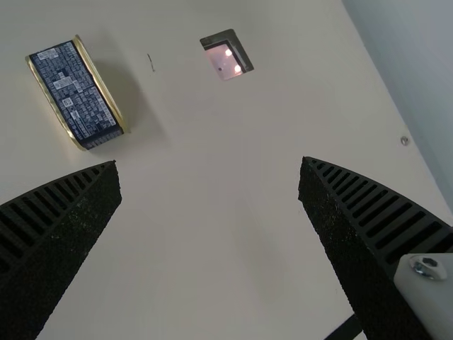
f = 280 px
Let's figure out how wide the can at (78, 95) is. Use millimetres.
50 millimeters

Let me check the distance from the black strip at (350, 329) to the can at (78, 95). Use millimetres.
419 millimeters

